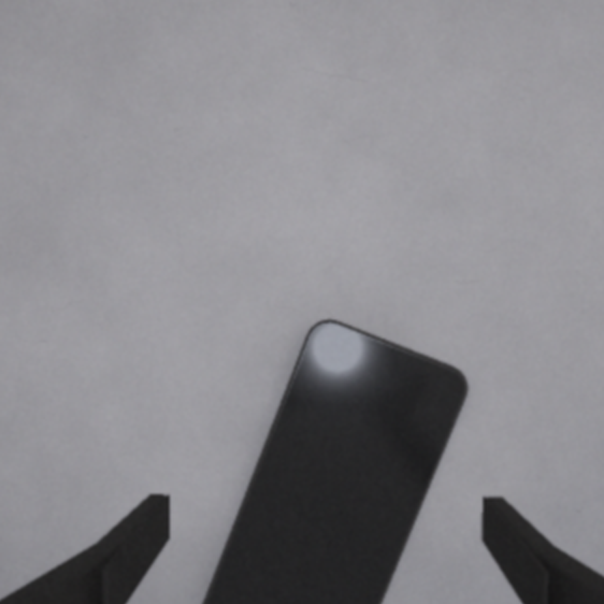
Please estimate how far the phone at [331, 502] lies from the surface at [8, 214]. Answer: approximately 185 mm
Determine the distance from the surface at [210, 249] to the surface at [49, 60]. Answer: approximately 104 mm
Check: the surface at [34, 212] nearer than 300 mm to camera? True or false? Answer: true
